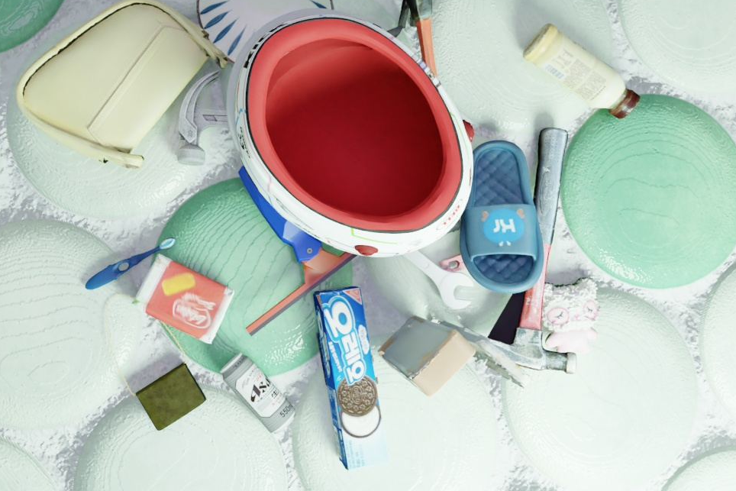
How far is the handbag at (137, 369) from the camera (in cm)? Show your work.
Opposite edges: (107, 299), (190, 412)
Physical size ~ 18.2 cm
Size in the image = sqrt((190 - 107)**2 + (412 - 299)**2) = 140 px
Focal length ~ 700 px
Depth = focal length * physical size / size in the image = 700 * 18.2 / 140 = 91.0 cm
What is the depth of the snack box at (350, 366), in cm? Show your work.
Opposite edges: (334, 290), (365, 466)
Physical size ~ 23.1 cm
Size in the image = sqrt((365 - 334)**2 + (466 - 290)**2) = 179 px
Depth = focal length * physical size / size in the image = 700 * 23.1 / 179 = 90.3 cm
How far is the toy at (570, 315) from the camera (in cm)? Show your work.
Opposite edges: (581, 279), (580, 353)
Physical size ~ 10.0 cm
Size in the image = sqrt((581 - 580)**2 + (353 - 279)**2) = 74 px
Depth = focal length * physical size / size in the image = 700 * 10.0 / 74 = 94.6 cm
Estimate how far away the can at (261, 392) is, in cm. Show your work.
Opposite edges: (228, 361), (286, 424)
Physical size ~ 11.0 cm
Size in the image = sqrt((286 - 228)**2 + (424 - 361)**2) = 86 px
Depth = focal length * physical size / size in the image = 700 * 11.0 / 86 = 89.5 cm
